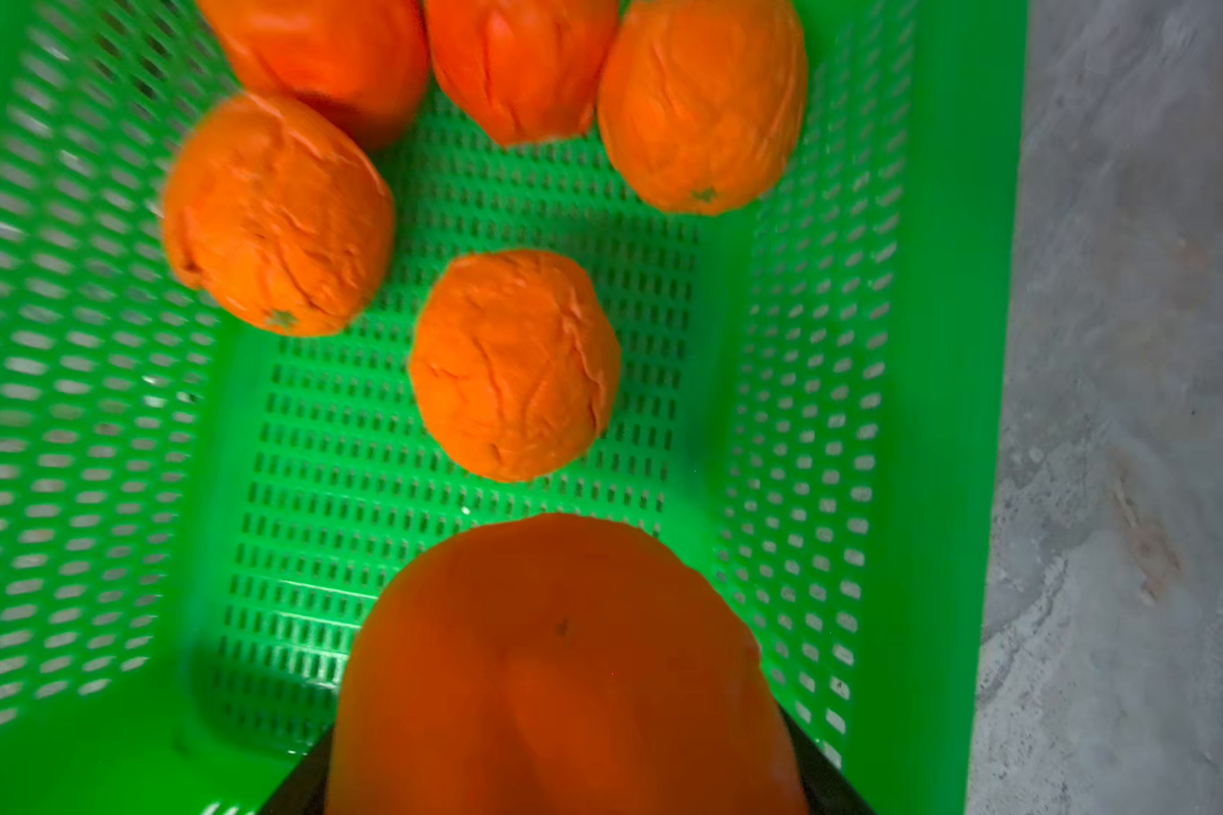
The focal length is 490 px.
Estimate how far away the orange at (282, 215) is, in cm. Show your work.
Real span: about 6.5 cm
Opposite edges: (224, 306), (338, 129)
Span in the image = sqrt((338 - 224)^2 + (306 - 129)^2) = 211 px
Distance = focal length * real span / span in the image = 490 * 6.5 / 211 = 15.1 cm
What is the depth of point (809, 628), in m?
0.14
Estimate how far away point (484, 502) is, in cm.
19.5
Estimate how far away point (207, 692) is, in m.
0.19
